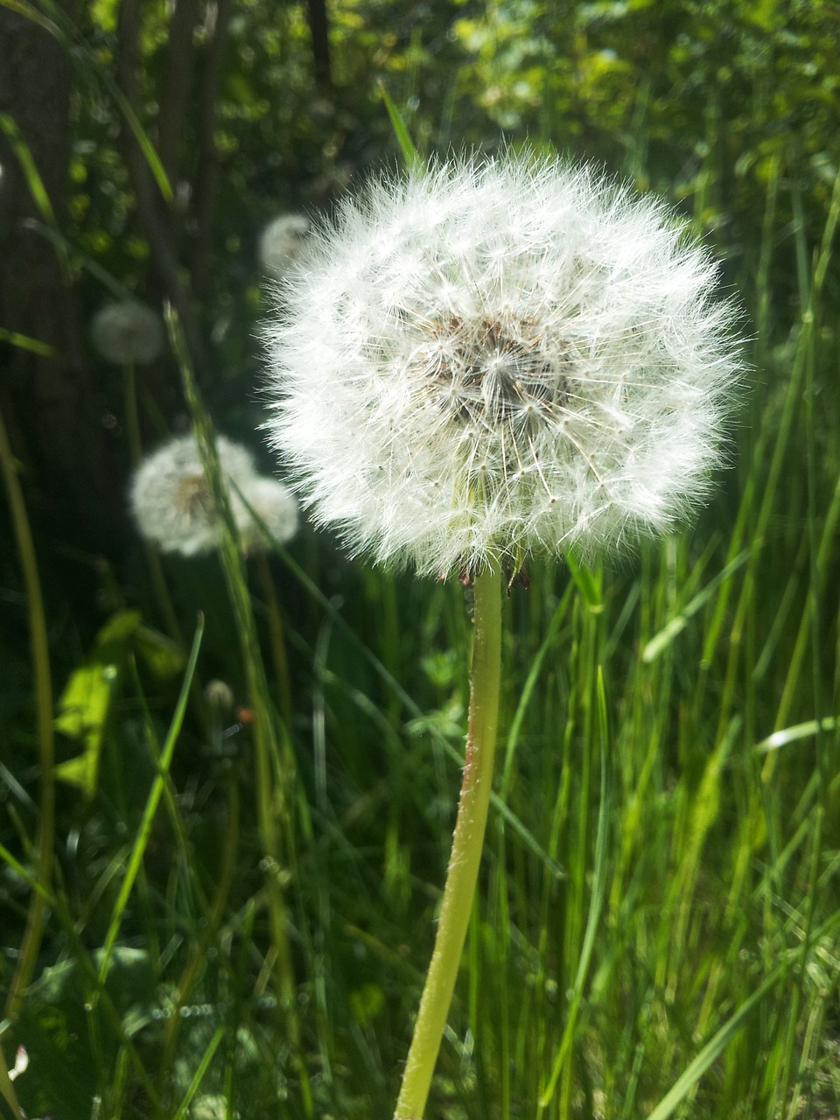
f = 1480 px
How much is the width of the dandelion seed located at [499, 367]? 0.048 meters
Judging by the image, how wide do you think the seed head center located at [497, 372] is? 0.014 meters
